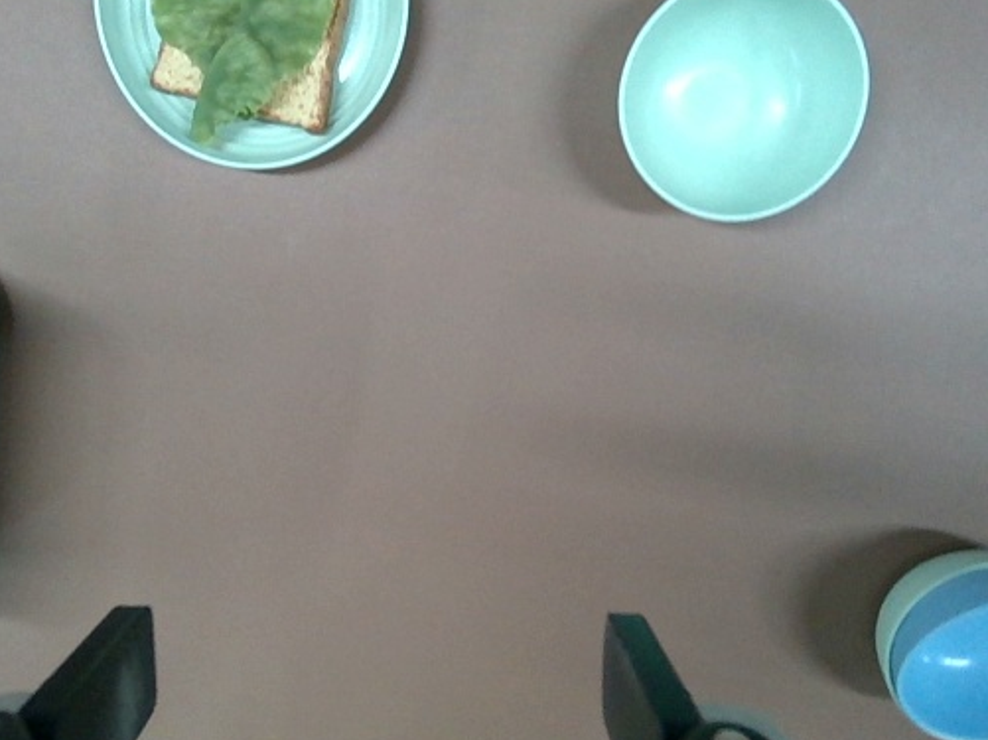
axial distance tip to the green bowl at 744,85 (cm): 31.9
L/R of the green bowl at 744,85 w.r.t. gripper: right
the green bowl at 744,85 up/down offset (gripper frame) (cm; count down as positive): -20.6
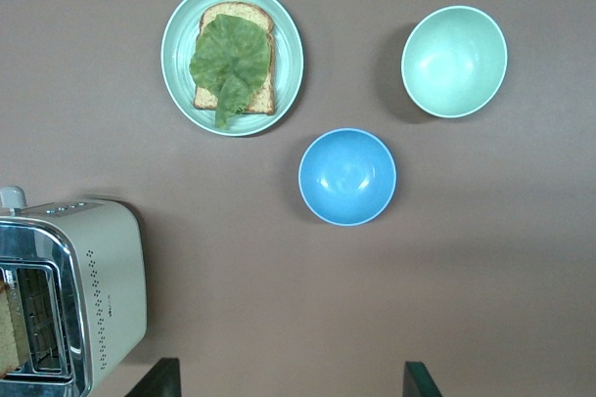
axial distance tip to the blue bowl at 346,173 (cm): 41.5
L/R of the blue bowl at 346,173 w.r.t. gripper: right
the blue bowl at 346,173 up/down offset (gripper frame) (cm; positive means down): -12.4
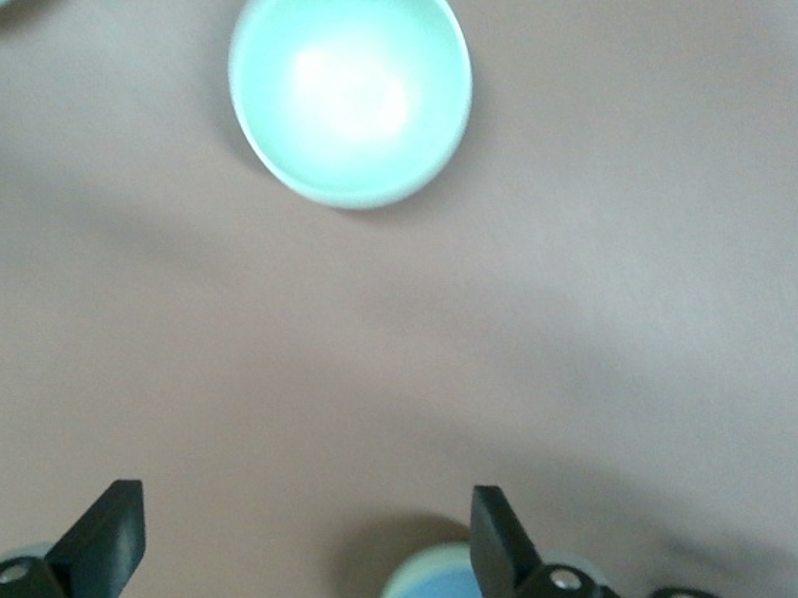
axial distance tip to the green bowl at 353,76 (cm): 21.1
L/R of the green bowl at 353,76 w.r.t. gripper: right
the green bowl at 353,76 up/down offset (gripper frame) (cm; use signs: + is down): -19.1
